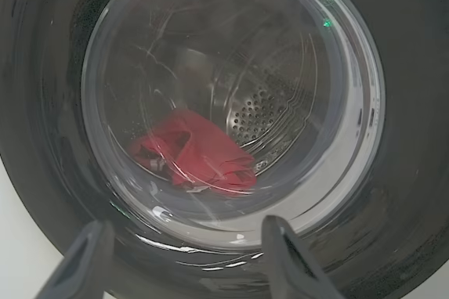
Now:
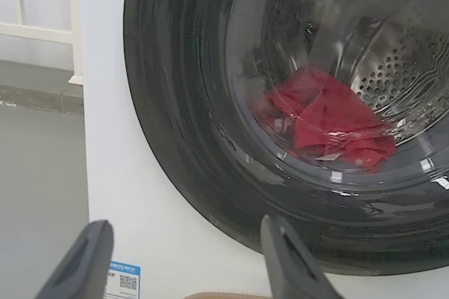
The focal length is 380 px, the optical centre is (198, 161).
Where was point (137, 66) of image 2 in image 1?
[5, 125]
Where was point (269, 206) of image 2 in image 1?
[149, 238]
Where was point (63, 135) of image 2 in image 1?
out of view
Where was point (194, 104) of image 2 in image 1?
[67, 153]
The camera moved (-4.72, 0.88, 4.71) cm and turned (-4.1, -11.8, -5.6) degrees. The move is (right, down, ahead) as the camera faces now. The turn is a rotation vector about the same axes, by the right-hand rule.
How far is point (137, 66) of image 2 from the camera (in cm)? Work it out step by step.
Same point in image 1: (5, 125)
Lens distortion: small
With the camera's turn undone = (5, 125) rotated by (4.1, 11.8, 5.6) degrees = (99, 87)
Disparity in x = 99 - 137 = -38 px
Pixels from centre = 99 - 198 = -99 px
Depth = (focal length * move right - pixels from centre * move ahead) / disparity = (380 * (-4.72) - (-99) * 4.71) / (-38) = (-1793.6 - (-466.29)) / (-38) = -1327.31 / (-38) = 34.9 cm
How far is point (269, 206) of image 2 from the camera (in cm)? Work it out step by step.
Same point in image 1: (149, 238)
Lens distortion: small
With the camera's turn undone = (149, 238) rotated by (4.1, 11.8, 5.6) degrees = (222, 208)
Disparity in x = 222 - 269 = -47 px
Pixels from centre = 222 - 198 = 24 px
Depth = (focal length * move right - pixels from centre * move ahead) / disparity = (380 * (-4.72) - 24 * 4.71) / (-47) = (-1793.6 - 113.04) / (-47) = -1906.64 / (-47) = 40.6 cm
